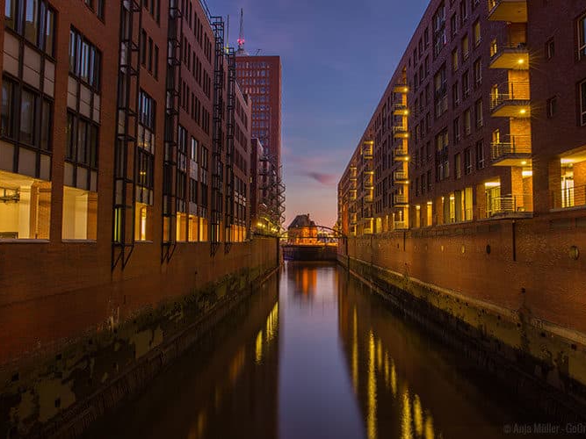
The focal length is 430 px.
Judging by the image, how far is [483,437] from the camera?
1134cm

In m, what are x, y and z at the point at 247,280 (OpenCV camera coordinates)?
(-4.44, 5.94, 42.35)

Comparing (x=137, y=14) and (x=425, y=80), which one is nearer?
(x=137, y=14)

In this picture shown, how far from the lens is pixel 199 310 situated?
2422cm

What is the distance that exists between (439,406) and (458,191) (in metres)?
15.0

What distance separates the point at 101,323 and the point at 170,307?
649 centimetres

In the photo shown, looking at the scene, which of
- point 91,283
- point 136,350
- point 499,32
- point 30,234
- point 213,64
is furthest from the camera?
point 213,64

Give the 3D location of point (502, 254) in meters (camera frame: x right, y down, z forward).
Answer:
(8.58, 1.42, 17.71)

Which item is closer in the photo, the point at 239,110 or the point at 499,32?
the point at 499,32

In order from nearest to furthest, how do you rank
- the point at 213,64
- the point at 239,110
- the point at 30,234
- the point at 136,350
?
the point at 30,234
the point at 136,350
the point at 213,64
the point at 239,110

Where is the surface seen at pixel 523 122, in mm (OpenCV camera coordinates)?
(9933, -4188, 18616)

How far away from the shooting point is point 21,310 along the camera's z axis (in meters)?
9.25

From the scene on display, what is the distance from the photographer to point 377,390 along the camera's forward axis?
15.6 metres

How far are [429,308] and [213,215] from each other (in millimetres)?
15405

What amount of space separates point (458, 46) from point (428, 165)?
29.4 ft

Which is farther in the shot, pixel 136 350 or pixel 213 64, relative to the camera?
pixel 213 64

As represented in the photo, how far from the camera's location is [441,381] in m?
16.0

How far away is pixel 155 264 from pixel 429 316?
17.0 m

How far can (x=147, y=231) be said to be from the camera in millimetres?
18047

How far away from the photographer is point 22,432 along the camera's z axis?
878cm

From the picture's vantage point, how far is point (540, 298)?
14.4m

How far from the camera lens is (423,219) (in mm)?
33443

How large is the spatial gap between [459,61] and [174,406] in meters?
23.8
